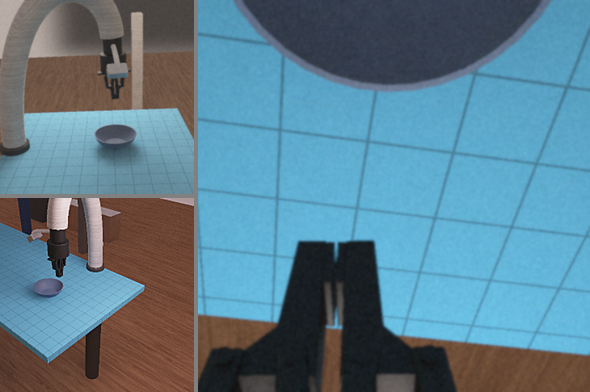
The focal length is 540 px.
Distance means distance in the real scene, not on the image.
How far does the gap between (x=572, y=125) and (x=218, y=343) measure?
63.57 inches

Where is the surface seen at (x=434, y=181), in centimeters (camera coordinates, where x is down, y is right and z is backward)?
(-0.8, 2.2, -29.2)

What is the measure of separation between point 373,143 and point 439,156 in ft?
0.114

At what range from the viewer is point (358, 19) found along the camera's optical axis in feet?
0.732

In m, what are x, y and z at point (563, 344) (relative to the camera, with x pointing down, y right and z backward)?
(0.103, 0.117, -0.380)

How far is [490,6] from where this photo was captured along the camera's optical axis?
0.697ft

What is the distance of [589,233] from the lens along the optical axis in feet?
1.038

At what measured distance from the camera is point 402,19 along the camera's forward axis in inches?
8.84

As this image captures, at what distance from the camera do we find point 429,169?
0.942 ft

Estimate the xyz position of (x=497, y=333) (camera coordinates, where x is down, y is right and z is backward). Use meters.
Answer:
(0.094, 0.071, -0.372)

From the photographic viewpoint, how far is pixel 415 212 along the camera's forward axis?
12.00 inches

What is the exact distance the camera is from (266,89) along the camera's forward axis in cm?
25.7

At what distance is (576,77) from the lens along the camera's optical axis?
256 millimetres

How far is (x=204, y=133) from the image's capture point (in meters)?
0.272
